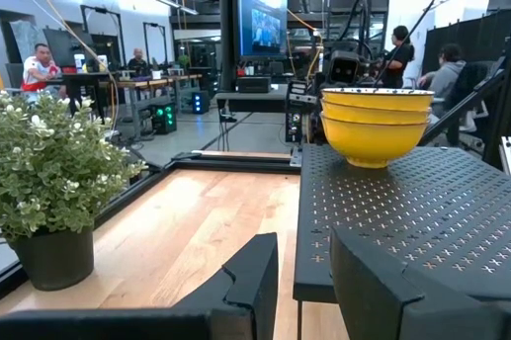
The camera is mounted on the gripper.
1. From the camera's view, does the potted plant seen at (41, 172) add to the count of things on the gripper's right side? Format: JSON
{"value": "no"}
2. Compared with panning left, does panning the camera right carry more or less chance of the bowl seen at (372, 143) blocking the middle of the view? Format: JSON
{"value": "more"}
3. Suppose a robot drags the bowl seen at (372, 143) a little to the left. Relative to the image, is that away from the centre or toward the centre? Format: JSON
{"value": "toward the centre"}
